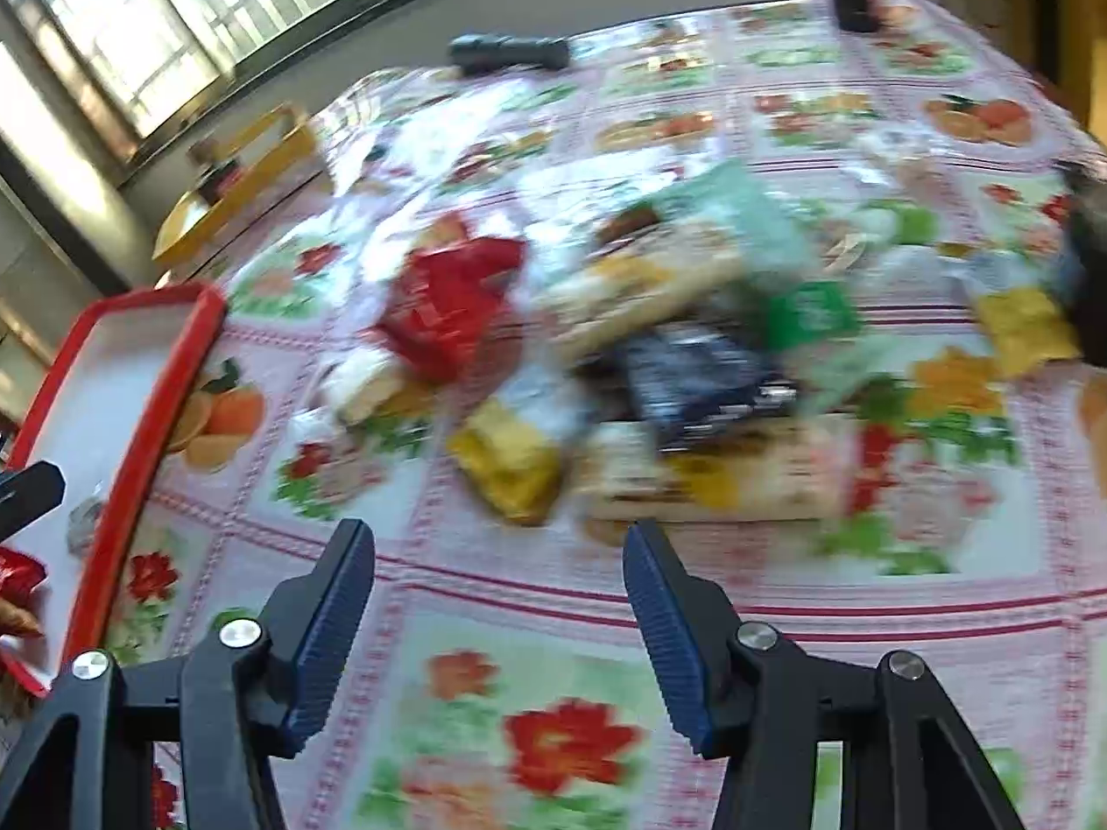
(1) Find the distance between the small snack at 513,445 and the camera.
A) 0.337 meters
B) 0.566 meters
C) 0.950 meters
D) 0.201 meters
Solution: D
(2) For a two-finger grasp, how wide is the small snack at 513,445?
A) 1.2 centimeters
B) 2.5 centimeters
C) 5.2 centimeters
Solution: C
